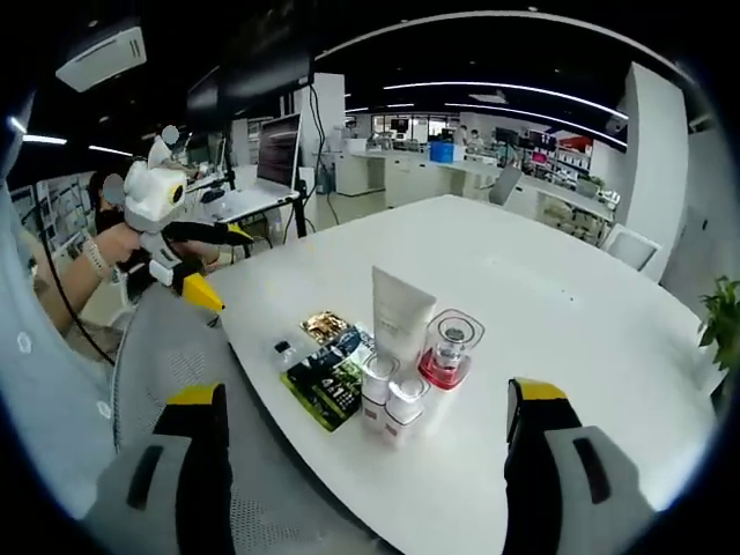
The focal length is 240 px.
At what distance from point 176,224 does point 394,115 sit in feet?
19.31

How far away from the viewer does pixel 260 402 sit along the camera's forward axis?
0.28 m

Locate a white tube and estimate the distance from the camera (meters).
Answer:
(399,315), 0.187 meters

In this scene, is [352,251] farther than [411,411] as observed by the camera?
Yes

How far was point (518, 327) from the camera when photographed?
371 mm

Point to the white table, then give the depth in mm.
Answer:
(555,288), 463 mm

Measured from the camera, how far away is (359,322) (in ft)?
1.33

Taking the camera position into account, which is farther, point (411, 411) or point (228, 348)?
point (228, 348)

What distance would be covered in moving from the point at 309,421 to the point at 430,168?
2.74 metres

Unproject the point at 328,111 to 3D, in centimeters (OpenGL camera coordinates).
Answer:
(-64.9, 286.5, -348.6)

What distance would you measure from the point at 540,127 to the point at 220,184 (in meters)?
5.90

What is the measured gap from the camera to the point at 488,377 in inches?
11.62

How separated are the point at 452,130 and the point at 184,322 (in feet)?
19.34

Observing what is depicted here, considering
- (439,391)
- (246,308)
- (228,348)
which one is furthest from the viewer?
(246,308)

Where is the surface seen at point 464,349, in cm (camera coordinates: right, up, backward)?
(7.1, -5.3, -16.1)

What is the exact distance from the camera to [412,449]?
0.22 m

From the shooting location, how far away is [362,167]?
133.51 inches

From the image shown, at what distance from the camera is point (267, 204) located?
0.61 meters

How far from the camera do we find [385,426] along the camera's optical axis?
20.7 centimetres
